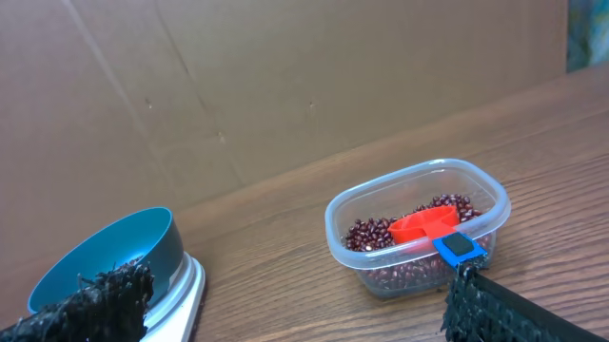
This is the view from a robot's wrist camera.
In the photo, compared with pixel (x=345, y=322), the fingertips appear higher.
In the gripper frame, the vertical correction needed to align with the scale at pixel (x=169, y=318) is 8.7 inches down.
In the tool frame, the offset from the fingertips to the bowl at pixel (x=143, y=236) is 9.1 inches to the left, 7.8 inches down and 11.3 inches forward.
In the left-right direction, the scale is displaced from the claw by 5.8 inches to the left.
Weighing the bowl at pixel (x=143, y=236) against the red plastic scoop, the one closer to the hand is the red plastic scoop.
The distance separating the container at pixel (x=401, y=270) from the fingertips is 7.4 inches.
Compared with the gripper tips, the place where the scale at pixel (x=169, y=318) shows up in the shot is lower.
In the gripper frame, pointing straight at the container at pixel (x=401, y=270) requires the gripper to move down.
